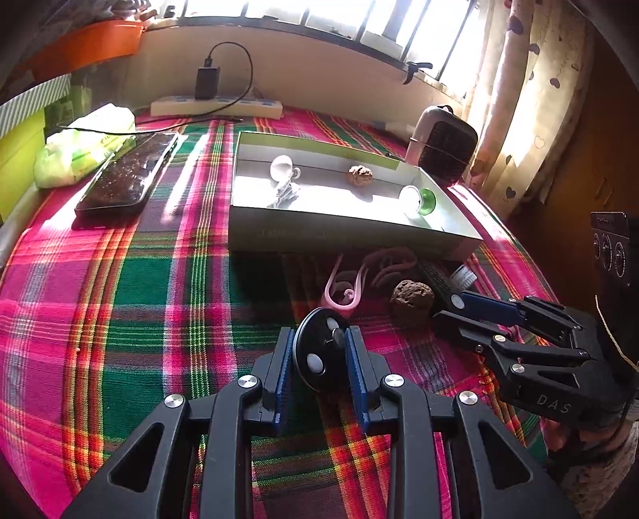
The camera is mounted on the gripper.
depth check: the black disc @ (319, 355) vs the dark tray @ (130, 175), which is farther -> the dark tray
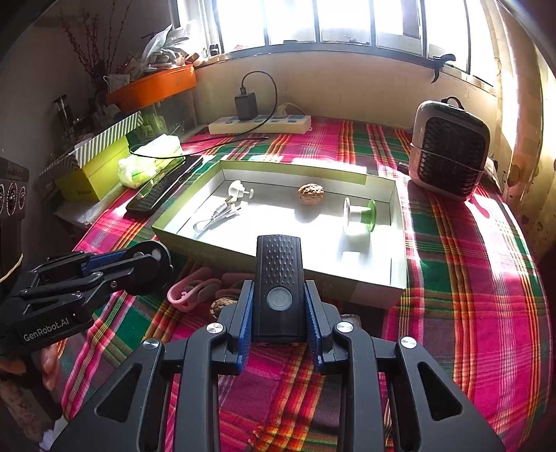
depth check: the open box @ (400, 278) vs the black rectangular light @ (279, 285), which is farther -> the open box
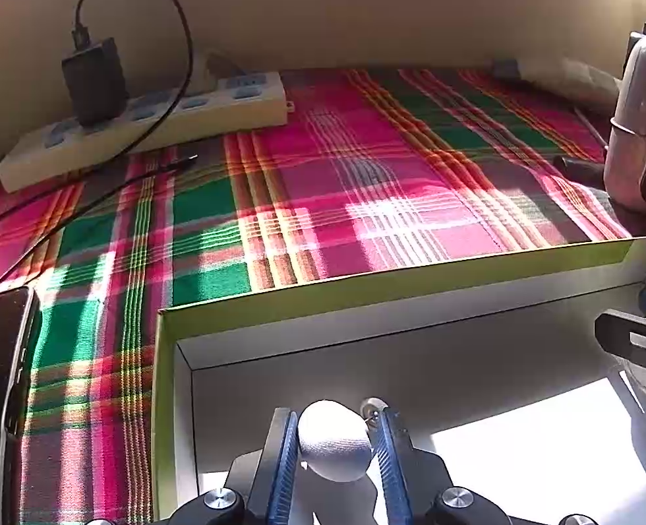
depth check: the power strip @ (222, 115) vs the spot at pixel (97, 419), which is farther -> the power strip @ (222, 115)
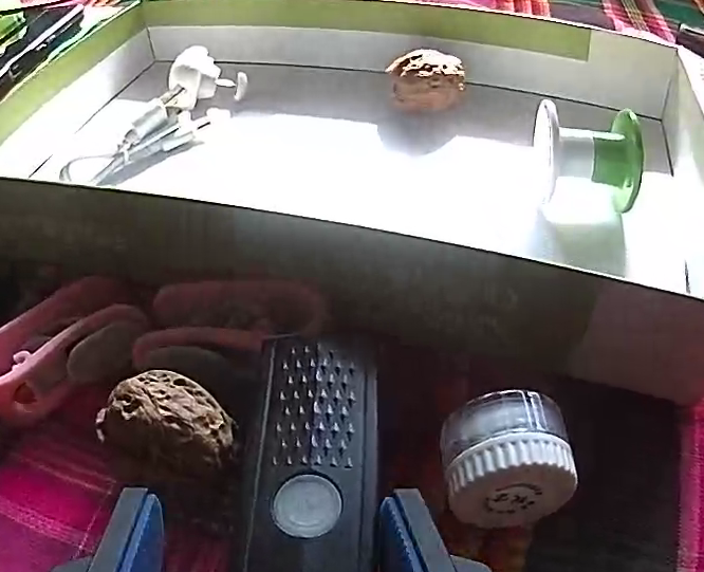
depth check: the small white-capped jar @ (505, 457) vs the grey open box @ (269, 247), which is farther -> the grey open box
